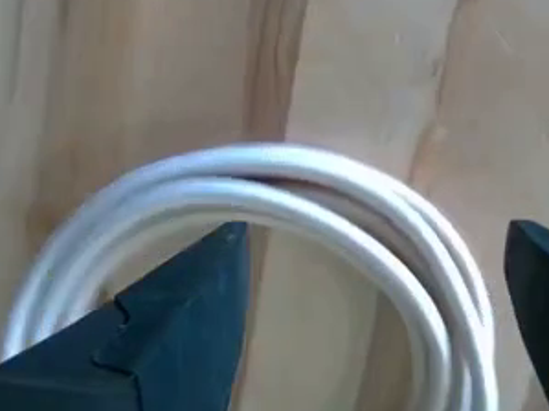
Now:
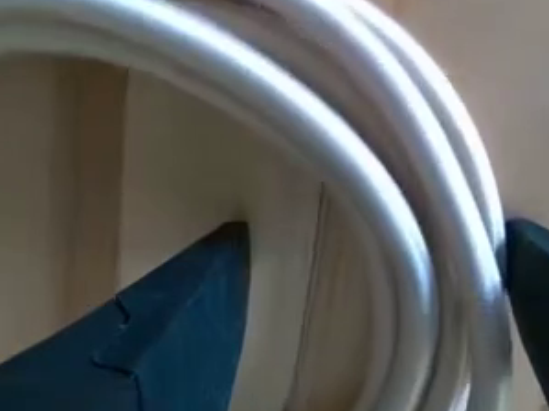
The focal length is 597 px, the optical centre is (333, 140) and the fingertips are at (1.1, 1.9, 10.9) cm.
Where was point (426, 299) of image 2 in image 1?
[445, 354]
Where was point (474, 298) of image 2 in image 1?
[473, 361]
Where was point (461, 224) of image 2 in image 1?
[463, 312]
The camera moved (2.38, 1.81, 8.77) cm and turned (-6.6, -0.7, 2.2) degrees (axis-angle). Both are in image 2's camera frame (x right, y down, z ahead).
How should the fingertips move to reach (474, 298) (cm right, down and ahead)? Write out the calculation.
In image 1: (473, 361)
Lens distortion: small
Corrected for the turn = (473, 361) rotated by (6.6, 0.7, -2.2) degrees = (483, 281)
Parallax in y = 281 - 298 = -17 px
Pixels from centre = 281 - 140 = 141 px
Depth = (focal length × move down - pixels from centre × move ahead) / parallax = (597 × 1.81 - 141 × 8.77) / (-17) = (1080.57 - 1236.57) / (-17) = -156 / (-17) = 9.2 cm
Right of the camera = (x - centre x) × depth / focal length = (474 - 333) × 9.2 / 597 = 2.2 cm
Down from the camera = (y - centre y) × depth / focal length = (298 - 140) × 9.2 / 597 = 2.4 cm
From the fingertips = (right, down, depth) - fingertips = (2.2, 2.4, 9.2) - (1.1, 1.9, 10.9) = (1.1, 0.5, -1.7) cm
Between the fingers? yes
